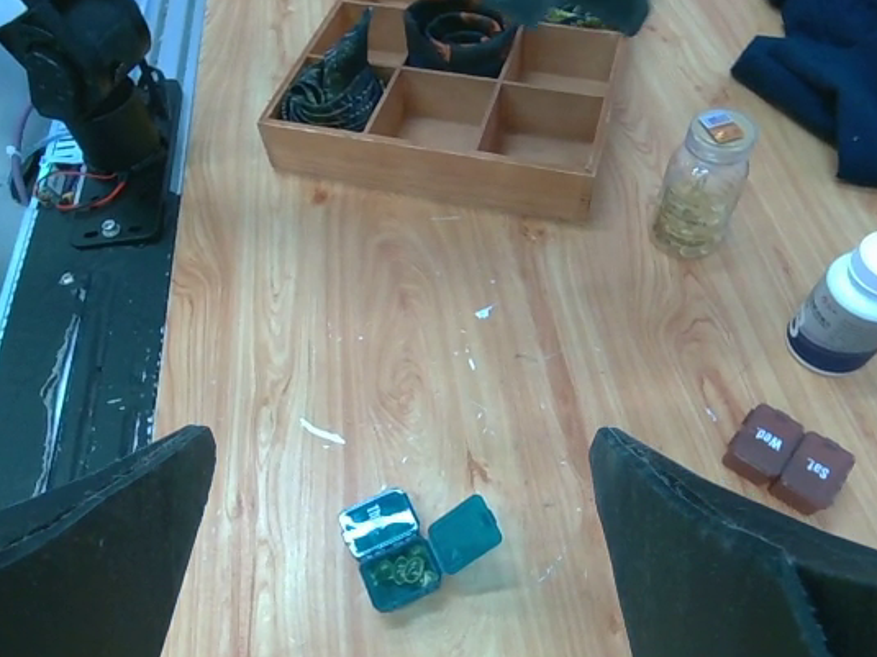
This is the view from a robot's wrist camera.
Query: left shift needed to align gripper with the white-capped bottle seen at (871,290)?
Result: no
Query: how far do the fingers have to go forward to get to the wooden compartment tray seen at (510,143)
In centimetres, please. Just the number.
Result: 39.3
Query: How far ahead of your fingertips is the white-capped bottle seen at (871,290), counting only the way the gripper faces (centimetres)? Just the number.
Result: 17.0
Query: Align with the wooden compartment tray seen at (510,143): left or right?
Result: right
